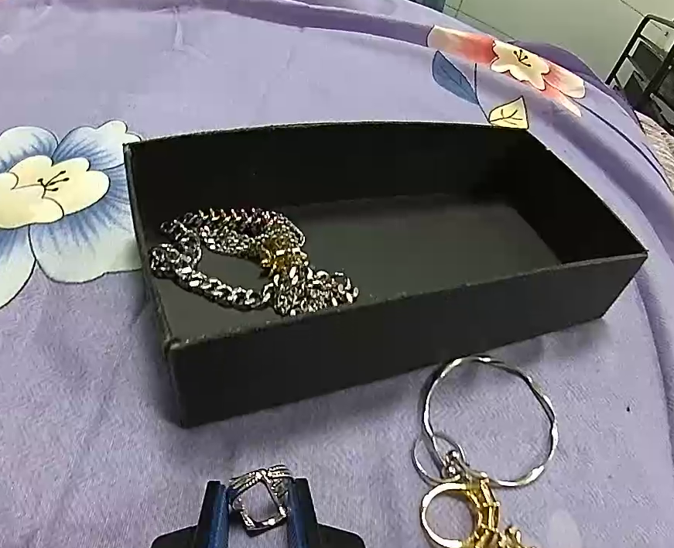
Question: Checking: how far is the spot at pixel (552, 131) from my camera right now?
A: 329 mm
B: 1215 mm
C: 171 mm
D: 632 mm
Answer: A: 329 mm

Question: Depth estimate for the spot at pixel (32, 547), please.
A: 50 mm
B: 16 mm
C: 29 mm
D: 88 mm
Answer: D: 88 mm

Question: From where this photo was taken, how far away is the spot at pixel (117, 53)?
A: 122 mm
B: 189 mm
C: 79 mm
D: 292 mm
Answer: D: 292 mm

Question: distance from camera to the spot at pixel (148, 390)?
A: 132 mm
B: 218 mm
Answer: A: 132 mm

Question: How far off is the spot at pixel (438, 214) from whoever took this picture?
A: 114 mm
B: 225 mm
Answer: B: 225 mm

Question: checking depth order, the spot at pixel (383, 203) or the spot at pixel (249, 446) nearer the camera?
A: the spot at pixel (249, 446)
B: the spot at pixel (383, 203)
Answer: A: the spot at pixel (249, 446)

